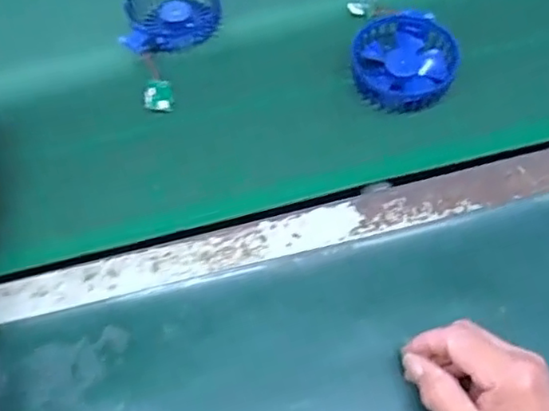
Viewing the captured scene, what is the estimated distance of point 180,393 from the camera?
41.2 centimetres

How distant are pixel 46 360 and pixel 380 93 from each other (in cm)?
33.2

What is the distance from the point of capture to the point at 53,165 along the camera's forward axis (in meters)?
0.487

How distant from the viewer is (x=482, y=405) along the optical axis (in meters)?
0.355

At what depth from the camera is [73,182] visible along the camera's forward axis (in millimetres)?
490

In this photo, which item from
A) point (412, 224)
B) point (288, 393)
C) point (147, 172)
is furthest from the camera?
point (147, 172)

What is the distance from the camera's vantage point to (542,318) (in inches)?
16.95

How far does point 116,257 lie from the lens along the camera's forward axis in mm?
469

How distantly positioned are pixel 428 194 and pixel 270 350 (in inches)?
6.87

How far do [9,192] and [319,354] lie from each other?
0.265m

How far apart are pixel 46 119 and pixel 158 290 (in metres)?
0.177

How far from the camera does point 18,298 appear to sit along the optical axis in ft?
1.478

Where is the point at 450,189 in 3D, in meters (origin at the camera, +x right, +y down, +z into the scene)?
(0.138, -0.012, 0.478)

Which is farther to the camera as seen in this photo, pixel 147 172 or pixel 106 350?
pixel 147 172

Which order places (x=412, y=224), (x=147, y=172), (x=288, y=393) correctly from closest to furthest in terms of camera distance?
(x=288, y=393), (x=412, y=224), (x=147, y=172)

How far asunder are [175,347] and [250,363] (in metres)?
0.055

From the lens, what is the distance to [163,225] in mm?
516

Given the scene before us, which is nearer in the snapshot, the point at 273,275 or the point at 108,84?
the point at 273,275

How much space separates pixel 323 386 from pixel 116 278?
17.3 cm

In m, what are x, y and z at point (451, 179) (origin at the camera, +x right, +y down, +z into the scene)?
(0.139, -0.020, 0.480)

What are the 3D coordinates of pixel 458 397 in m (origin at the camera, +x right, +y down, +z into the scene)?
(0.111, 0.116, 0.364)

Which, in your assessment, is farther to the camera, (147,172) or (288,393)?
(147,172)

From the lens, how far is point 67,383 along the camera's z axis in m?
0.415
